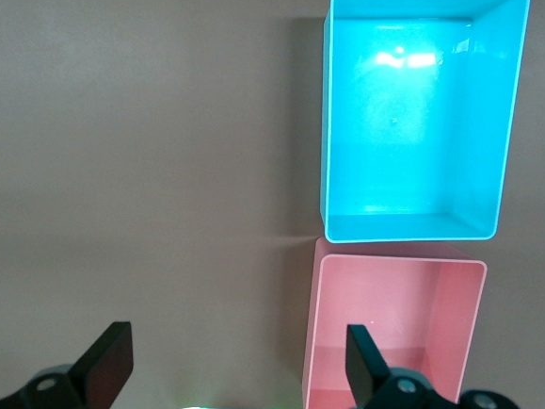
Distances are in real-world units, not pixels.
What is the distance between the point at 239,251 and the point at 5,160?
36.6cm

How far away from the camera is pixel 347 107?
20.46 inches

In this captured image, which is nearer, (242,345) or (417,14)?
(417,14)

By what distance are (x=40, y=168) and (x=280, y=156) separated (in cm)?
34.8

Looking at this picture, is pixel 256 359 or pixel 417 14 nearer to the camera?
pixel 417 14

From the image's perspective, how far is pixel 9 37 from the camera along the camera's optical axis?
0.48m

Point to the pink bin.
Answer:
[313, 330]

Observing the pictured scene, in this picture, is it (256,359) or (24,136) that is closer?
(24,136)

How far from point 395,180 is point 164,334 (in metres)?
0.44

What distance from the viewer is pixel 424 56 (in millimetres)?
510

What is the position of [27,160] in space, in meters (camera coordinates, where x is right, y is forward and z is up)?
(-0.354, 0.516, 0.063)

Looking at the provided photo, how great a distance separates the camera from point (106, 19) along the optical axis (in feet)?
1.56

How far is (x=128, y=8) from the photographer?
47.2 centimetres

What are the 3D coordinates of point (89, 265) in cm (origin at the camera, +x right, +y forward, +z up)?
(-28.4, 56.1, -9.5)

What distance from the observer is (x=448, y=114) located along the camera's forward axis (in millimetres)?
526

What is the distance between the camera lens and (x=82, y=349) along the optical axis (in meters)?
0.60

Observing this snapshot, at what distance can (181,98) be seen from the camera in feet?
1.64

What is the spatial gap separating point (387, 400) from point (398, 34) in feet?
1.69
